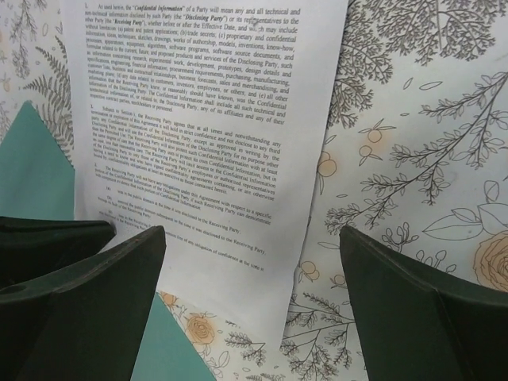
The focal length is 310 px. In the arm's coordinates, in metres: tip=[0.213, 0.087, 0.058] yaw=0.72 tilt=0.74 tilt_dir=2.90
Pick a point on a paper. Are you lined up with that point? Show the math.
Paper: at (202, 99)
Going straight down, the gripper lands at: (289, 205)
Gap right in the image ~ -0.059 m
Gap up in the image ~ 0.063 m
Image right, in the arm's axes = (cos(yaw), sin(yaw)) = (cos(0.72), sin(0.72)) = (0.752, 0.659)
Image up, in the arm's axes = (-sin(yaw), cos(yaw)) = (-0.659, 0.752)
Move = gap right * image right + gap up * image up = -0.059 * (0.752, 0.659) + 0.063 * (-0.659, 0.752) = (-0.086, 0.008) m
Goal = tip + move = (0.213, 0.087) + (-0.086, 0.008) = (0.127, 0.095) m
Length of the move = sqrt((-0.086)**2 + 0.008**2) = 0.086 m
Lined up (within 0.02 m)? 0.086 >= 0.02, so no
